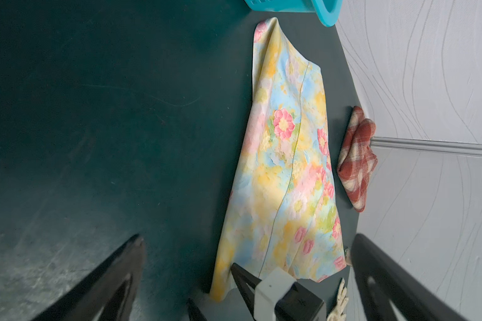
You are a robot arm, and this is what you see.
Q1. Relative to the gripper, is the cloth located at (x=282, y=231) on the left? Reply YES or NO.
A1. NO

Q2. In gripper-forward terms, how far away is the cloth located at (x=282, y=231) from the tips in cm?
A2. The fingertips would draw level with the cloth located at (x=282, y=231) after a forward move of 16.1 cm.

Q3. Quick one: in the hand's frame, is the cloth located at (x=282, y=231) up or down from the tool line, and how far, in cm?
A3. The up/down offset of the cloth located at (x=282, y=231) from the tool axis, in the gripper's frame, is 18.8 cm down.

